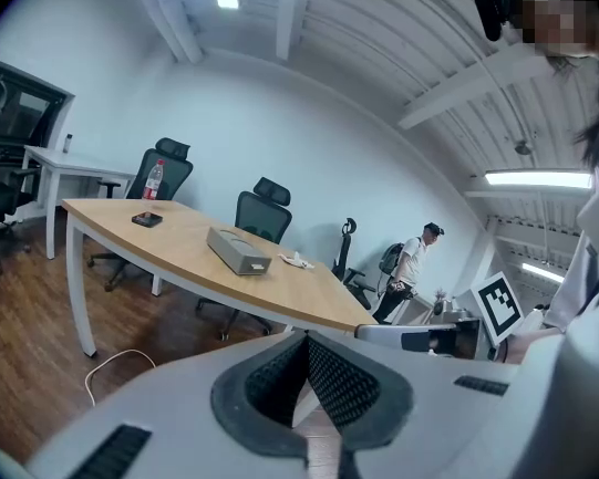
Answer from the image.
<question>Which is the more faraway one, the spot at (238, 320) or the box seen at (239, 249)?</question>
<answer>The spot at (238, 320)</answer>
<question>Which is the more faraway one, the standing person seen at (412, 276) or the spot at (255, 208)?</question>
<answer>The standing person seen at (412, 276)</answer>
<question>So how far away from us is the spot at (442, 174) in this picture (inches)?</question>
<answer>82.3 inches</answer>
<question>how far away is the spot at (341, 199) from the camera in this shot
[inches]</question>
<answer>79.7 inches</answer>
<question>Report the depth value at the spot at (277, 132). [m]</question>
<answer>1.771 meters</answer>
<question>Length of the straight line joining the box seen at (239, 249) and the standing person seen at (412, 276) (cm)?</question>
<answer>187.8 centimeters</answer>
